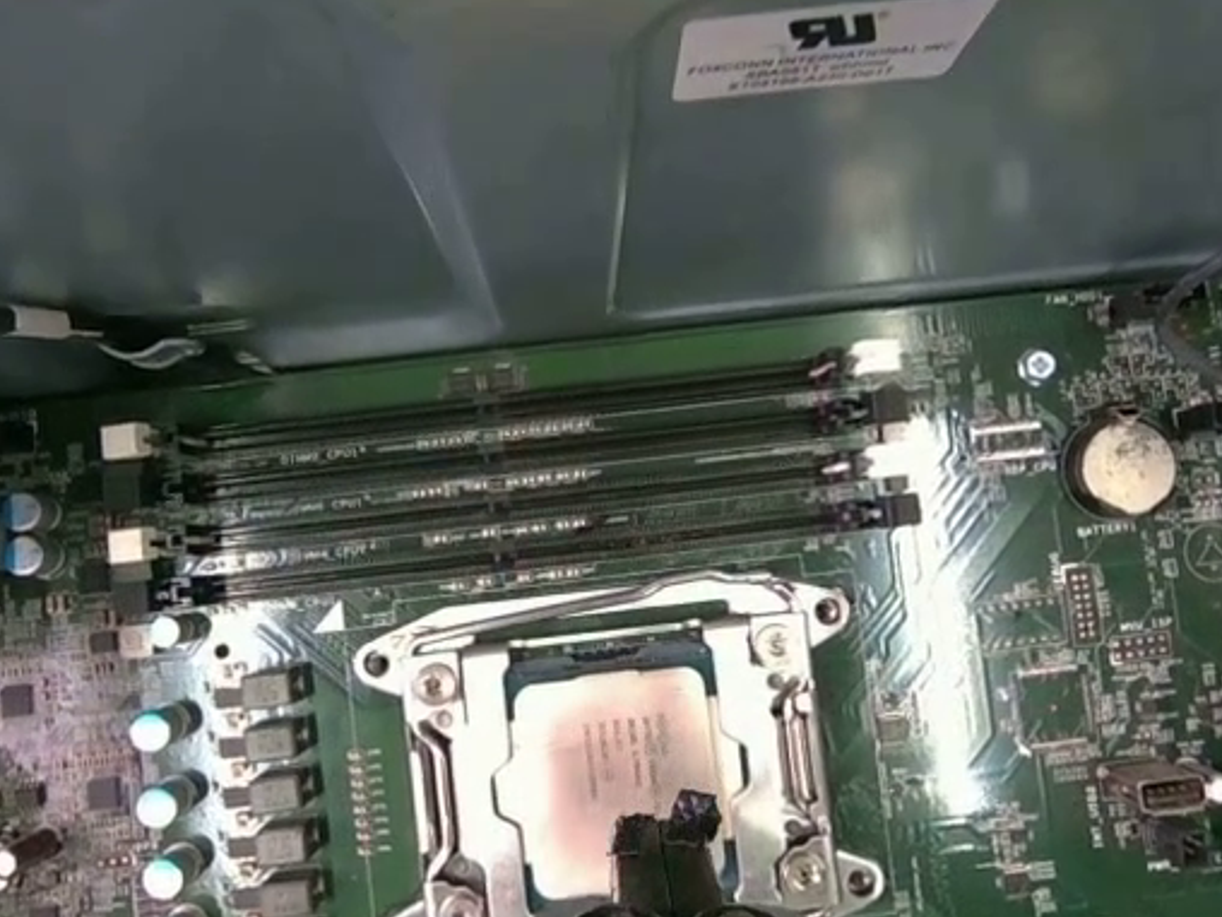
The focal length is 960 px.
The coin battery is roughly 0.024 metres across.
From the metal-framed socket at (429, 768) to the coin battery at (1117, 463) it is 0.157 metres.
